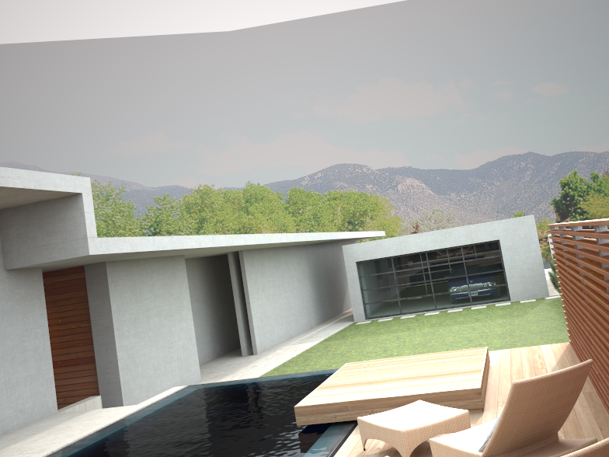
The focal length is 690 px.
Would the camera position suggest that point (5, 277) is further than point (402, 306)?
No

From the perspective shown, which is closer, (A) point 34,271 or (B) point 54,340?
(A) point 34,271

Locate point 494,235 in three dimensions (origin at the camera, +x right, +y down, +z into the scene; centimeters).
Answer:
(656, 22, 2367)

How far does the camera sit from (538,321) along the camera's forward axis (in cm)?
1746

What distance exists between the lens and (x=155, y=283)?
14.9 metres

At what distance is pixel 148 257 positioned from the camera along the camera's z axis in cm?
1458

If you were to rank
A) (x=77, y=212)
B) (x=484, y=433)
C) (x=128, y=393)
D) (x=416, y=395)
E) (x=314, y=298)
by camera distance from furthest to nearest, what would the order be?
1. (x=314, y=298)
2. (x=128, y=393)
3. (x=77, y=212)
4. (x=416, y=395)
5. (x=484, y=433)

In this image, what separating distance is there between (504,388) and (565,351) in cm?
207

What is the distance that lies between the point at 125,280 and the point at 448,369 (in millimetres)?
7608

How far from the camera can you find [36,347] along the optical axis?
432 inches

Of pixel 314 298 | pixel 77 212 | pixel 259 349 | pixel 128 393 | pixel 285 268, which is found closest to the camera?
pixel 77 212

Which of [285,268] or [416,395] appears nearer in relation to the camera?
[416,395]

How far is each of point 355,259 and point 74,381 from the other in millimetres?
13190

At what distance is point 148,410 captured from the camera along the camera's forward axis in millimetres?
10198

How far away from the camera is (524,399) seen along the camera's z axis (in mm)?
4505

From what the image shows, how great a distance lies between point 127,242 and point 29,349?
2176 millimetres

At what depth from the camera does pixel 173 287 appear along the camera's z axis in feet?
51.2

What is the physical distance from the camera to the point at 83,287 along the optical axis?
44.6 ft

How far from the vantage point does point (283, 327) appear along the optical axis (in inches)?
876

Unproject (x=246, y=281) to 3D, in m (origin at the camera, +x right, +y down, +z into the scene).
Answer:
(-1.66, 1.52, 19.86)

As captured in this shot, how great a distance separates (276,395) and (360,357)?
6.65 m

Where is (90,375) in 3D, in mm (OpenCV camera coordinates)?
(-4132, 2817, 13536)

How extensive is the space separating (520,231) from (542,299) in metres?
2.41
